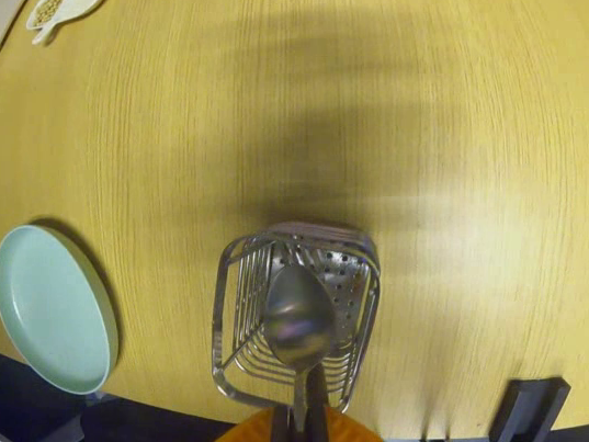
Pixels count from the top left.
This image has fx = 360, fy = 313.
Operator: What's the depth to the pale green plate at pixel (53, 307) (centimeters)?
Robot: approximately 33.1 cm
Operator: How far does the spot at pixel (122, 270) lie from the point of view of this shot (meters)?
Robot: approximately 0.308 m
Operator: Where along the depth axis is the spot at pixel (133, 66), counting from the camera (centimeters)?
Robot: approximately 28.9 cm
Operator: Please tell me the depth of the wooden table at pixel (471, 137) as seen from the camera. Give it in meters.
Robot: approximately 0.231 m
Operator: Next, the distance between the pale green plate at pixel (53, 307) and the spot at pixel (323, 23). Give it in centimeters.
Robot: approximately 42.0 cm
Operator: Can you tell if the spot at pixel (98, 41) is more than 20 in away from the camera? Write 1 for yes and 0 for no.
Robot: 0
